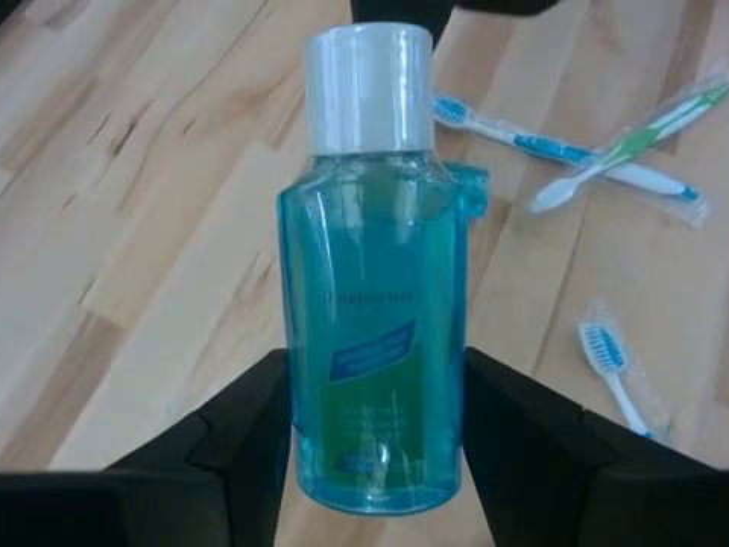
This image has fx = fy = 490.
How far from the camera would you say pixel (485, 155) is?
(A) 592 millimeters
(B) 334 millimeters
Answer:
(B)
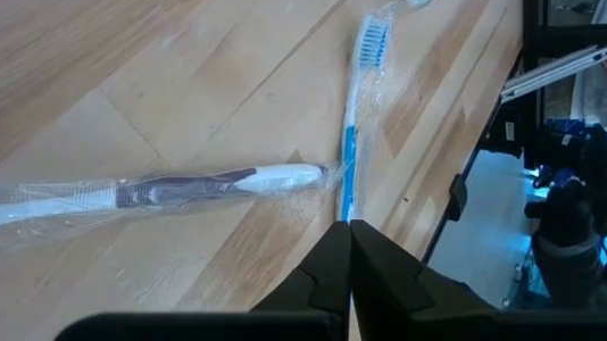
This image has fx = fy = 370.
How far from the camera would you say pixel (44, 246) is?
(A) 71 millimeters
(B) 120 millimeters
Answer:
(B)
